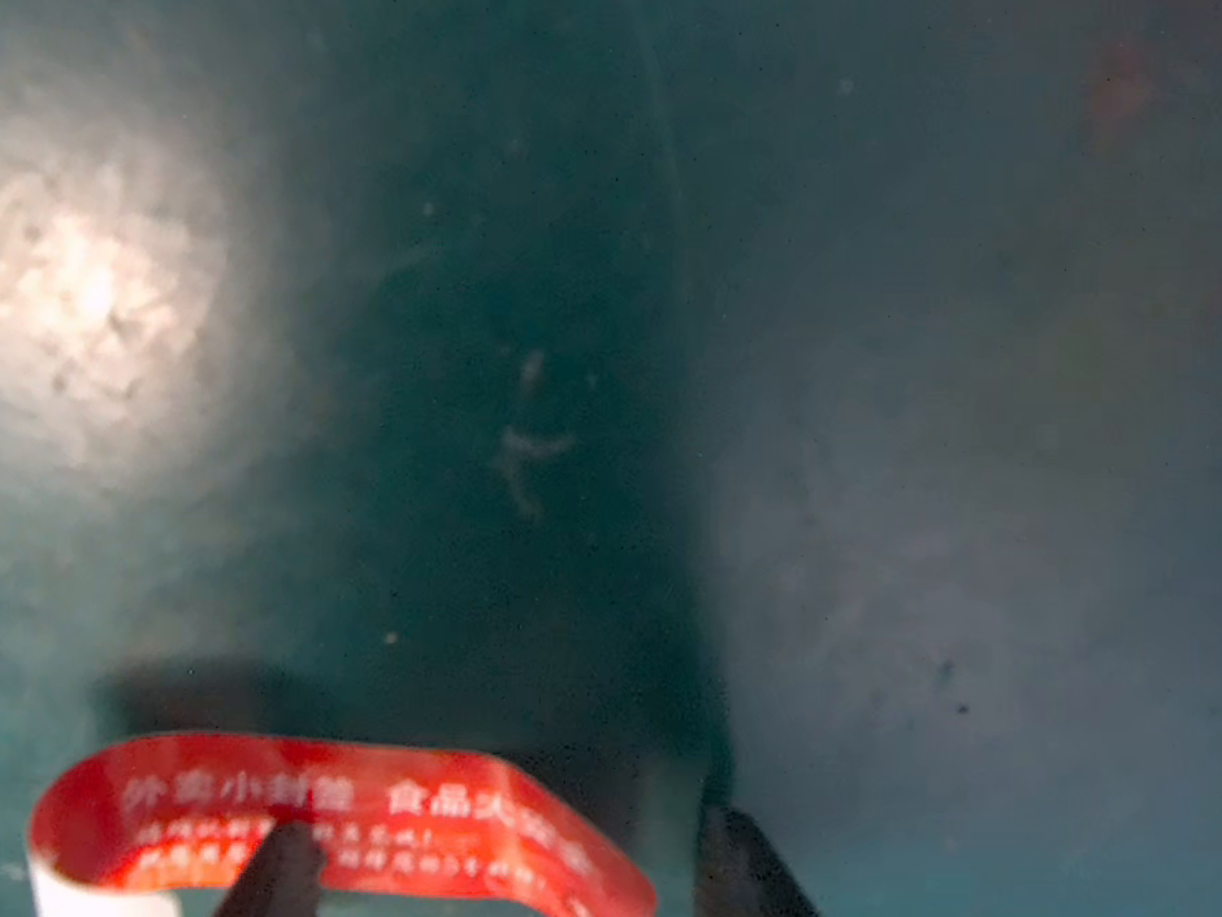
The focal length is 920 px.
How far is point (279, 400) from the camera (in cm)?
7.3
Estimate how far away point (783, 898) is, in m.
0.081
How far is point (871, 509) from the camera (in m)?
0.080
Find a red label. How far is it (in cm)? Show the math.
Pixel: (429, 820)
Edges: (53, 783), (644, 876)
Size in pixels = √((644 - 53)² + (876 - 783)²) = 598 px
True size ≈ 5.9 cm
Distance from the camera = focal length × true size / size in pixels = 920 × 5.9 / 598 = 9.1 cm
